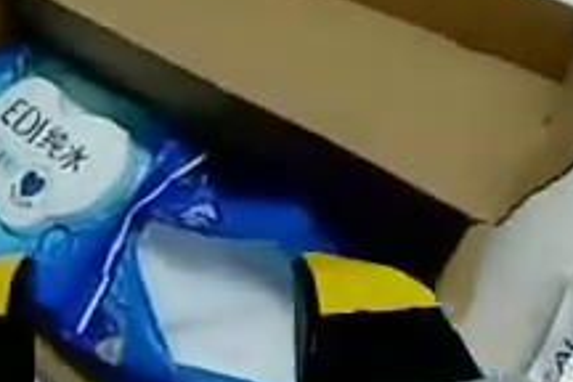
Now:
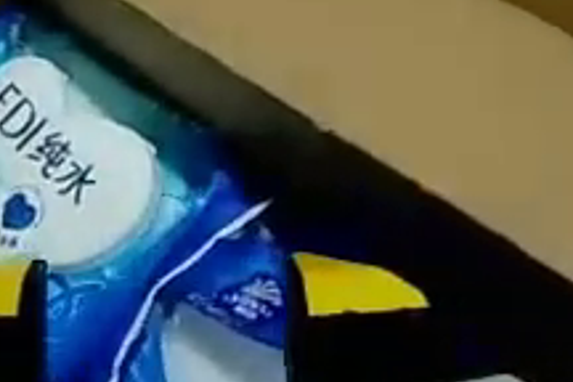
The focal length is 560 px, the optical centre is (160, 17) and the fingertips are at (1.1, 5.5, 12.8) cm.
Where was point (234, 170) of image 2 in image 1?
[184, 138]
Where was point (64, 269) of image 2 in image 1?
[67, 219]
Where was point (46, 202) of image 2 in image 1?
[52, 175]
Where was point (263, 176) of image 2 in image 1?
[203, 139]
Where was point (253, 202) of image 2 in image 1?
[195, 156]
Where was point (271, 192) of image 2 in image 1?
[207, 147]
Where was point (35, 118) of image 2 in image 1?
[41, 119]
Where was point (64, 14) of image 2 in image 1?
[59, 44]
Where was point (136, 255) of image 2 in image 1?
[119, 203]
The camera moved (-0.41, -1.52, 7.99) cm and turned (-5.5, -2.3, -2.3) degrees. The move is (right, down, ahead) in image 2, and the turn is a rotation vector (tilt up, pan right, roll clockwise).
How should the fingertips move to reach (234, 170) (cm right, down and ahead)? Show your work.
Same point in image 1: (184, 138)
Lens distortion: small
Without the rotation = (184, 138) rotated by (5.5, 2.3, 2.3) degrees = (202, 84)
Parallax in y = 84 − 170 = -86 px
Pixels from centre = 84 − 17 = 67 px
Depth = (focal length × move down − pixels from centre × move ahead) ÷ parallax = (560 × (-1.52) − 67 × 7.99) ÷ (-86) = (-851.2 − 535.33) ÷ (-86) = -1386.53 ÷ (-86) = 16.1 cm
Right of the camera ≈ 2.2 cm
Down from the camera ≈ 4.6 cm
Offset = (right, down, depth) − fingertips = (2.2, 4.6, 16.1) − (1.1, 5.5, 12.8) = (1.1, -0.9, 3.3) cm
Between the fingers? no
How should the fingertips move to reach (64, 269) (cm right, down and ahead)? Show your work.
Same point in image 1: (67, 219)
Lens distortion: significant, but it mostly cancels in the depth
Without the rotation = (67, 219) rotated by (5.5, 2.3, 2.3) degrees = (86, 156)
Parallax in y = 156 − 269 = -113 px
Pixels from centre = 156 − 17 = 139 px
Depth = (focal length × move down − pixels from centre × move ahead) ÷ parallax = (560 × (-1.52) − 139 × 7.99) ÷ (-113) = (-851.2 − 1110.61) ÷ (-113) = -1961.81 ÷ (-113) = 17.4 cm
Right of the camera ≈ -3.2 cm
Down from the camera ≈ 8.5 cm
Offset = (right, down, depth) − fingertips = (-3.2, 8.5, 17.4) − (1.1, 5.5, 12.8) = (-4.3, 3.0, 4.6) cm
Between the fingers? no
